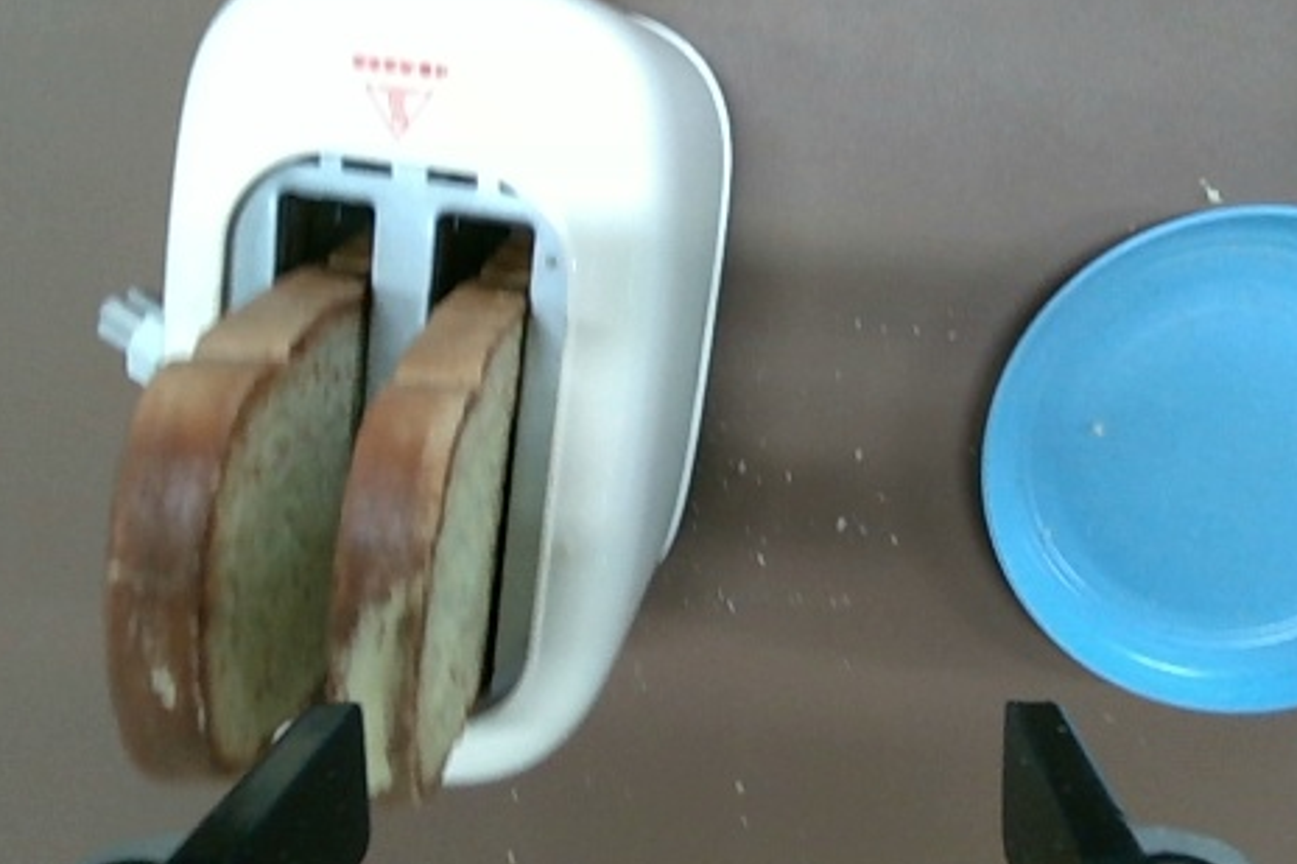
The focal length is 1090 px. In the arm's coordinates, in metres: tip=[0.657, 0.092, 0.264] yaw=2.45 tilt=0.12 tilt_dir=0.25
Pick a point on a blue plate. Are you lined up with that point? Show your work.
Blue plate: at (1253, 448)
Where the gripper would land: (778, 344)
Error right in the picture ~ 0.186 m
Error up in the picture ~ -0.042 m
Picture right, in the arm's axes = (cos(yaw), sin(yaw)) = (cos(2.45), sin(2.45)) = (-0.770, 0.638)
Picture up, in the arm's axes = (-sin(yaw), cos(yaw)) = (-0.638, -0.770)
Move = error right * picture right + error up * picture up = 0.186 * (-0.770, 0.638) + (-0.042) * (-0.638, -0.770) = (-0.116, 0.151) m
Goal = tip + move = (0.657, 0.092) + (-0.116, 0.151) = (0.541, 0.243) m
Distance to move = sqrt((-0.116)**2 + 0.151**2) = 0.190 m
Lined up (within 0.02 m)? 0.190 >= 0.02, so no
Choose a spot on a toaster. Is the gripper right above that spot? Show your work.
Toaster: at (426, 107)
Where the gripper would land: (778, 344)
Error right in the picture ~ -0.076 m
Error up in the picture ~ 0.094 m
Picture right, in the arm's axes = (cos(yaw), sin(yaw)) = (cos(2.45), sin(2.45)) = (-0.770, 0.638)
Picture up, in the arm's axes = (-sin(yaw), cos(yaw)) = (-0.638, -0.770)
Move = error right * picture right + error up * picture up = -0.076 * (-0.770, 0.638) + 0.094 * (-0.638, -0.770) = (-0.001, -0.121) m
Goal = tip + move = (0.657, 0.092) + (-0.001, -0.121) = (0.656, -0.029) m
Distance to move = sqrt((-0.001)**2 + (-0.121)**2) = 0.121 m
Lined up (within 0.02 m)? 0.121 >= 0.02, so no
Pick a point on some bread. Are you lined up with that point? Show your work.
Bread: at (238, 443)
Where the gripper would land: (778, 344)
Error right in the picture ~ -0.097 m
Error up in the picture ~ 0.028 m (measured parallel to the ground, though from here the point appears below the landing spot)
Picture right, in the arm's axes = (cos(yaw), sin(yaw)) = (cos(2.45), sin(2.45)) = (-0.770, 0.638)
Picture up, in the arm's axes = (-sin(yaw), cos(yaw)) = (-0.638, -0.770)
Move = error right * picture right + error up * picture up = -0.097 * (-0.770, 0.638) + 0.028 * (-0.638, -0.770) = (0.057, -0.083) m
Goal = tip + move = (0.657, 0.092) + (0.057, -0.083) = (0.714, 0.009) m
Distance to move = sqrt(0.057**2 + (-0.083)**2) = 0.101 m
Lined up (within 0.02 m)? 0.101 >= 0.02, so no
